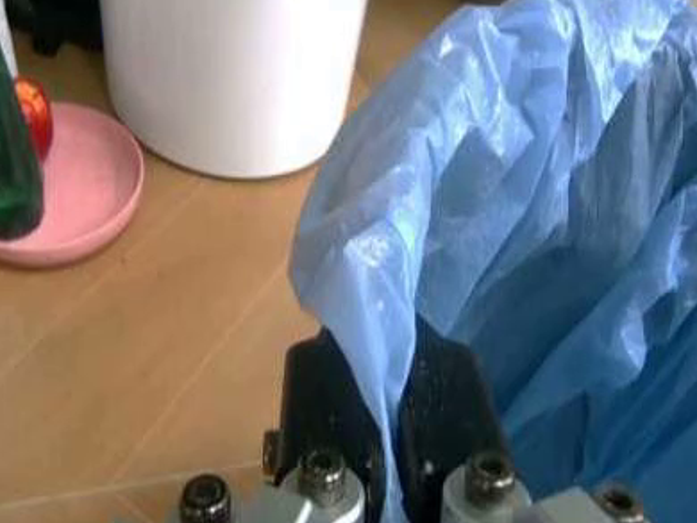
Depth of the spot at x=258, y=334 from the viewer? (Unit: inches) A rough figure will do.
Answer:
24 inches
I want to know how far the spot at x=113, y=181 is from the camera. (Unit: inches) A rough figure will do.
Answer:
27 inches
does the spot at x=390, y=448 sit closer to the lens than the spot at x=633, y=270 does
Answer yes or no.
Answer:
yes
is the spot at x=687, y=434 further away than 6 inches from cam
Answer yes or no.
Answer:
yes
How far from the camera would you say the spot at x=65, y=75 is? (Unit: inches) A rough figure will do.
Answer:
32 inches
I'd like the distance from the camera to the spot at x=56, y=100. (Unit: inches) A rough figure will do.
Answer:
31 inches
